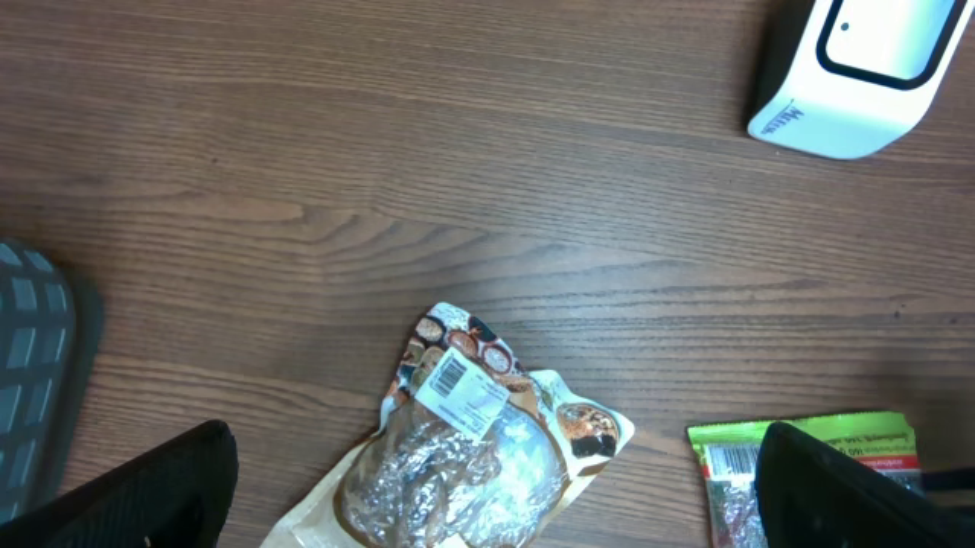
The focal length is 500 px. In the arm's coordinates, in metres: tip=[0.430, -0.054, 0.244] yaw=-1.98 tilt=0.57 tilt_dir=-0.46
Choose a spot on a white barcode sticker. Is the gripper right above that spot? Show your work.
White barcode sticker: at (459, 393)
Where the gripper would land: (477, 366)
Offset right in the image: about -0.011 m
Offset up in the image: about -0.017 m
Image right, in the arm's axes = (cos(yaw), sin(yaw)) = (cos(-1.98), sin(-1.98)) = (-0.398, -0.917)
Image up, in the arm's axes = (-sin(yaw), cos(yaw)) = (0.917, -0.398)
Move = offset right * image right + offset up * image up = -0.011 * (-0.398, -0.917) + (-0.017) * (0.917, -0.398) = (-0.011, 0.017) m
New position = tip + move = (0.430, -0.054) + (-0.011, 0.017) = (0.419, -0.037) m
Distance to move = sqrt((-0.011)^2 + 0.017^2) = 0.02025 m
Lined up (within 0.02 m)? 0.02025 >= 0.02, so no
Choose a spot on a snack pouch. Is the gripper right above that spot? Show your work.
Snack pouch: at (489, 448)
Where the gripper would land: (477, 366)
Offset right in the image: about 0.007 m
Offset up in the image: about -0.049 m
Image right, in the arm's axes = (cos(yaw), sin(yaw)) = (cos(-1.98), sin(-1.98)) = (-0.398, -0.917)
Image up, in the arm's axes = (-sin(yaw), cos(yaw)) = (0.917, -0.398)
Move = offset right * image right + offset up * image up = 0.007 * (-0.398, -0.917) + (-0.049) * (0.917, -0.398) = (-0.048, 0.013) m
New position = tip + move = (0.430, -0.054) + (-0.048, 0.013) = (0.382, -0.041) m
Distance to move = sqrt((-0.048)^2 + 0.013^2) = 0.050 m
Lined up (within 0.02 m)? 0.050 >= 0.02, so no
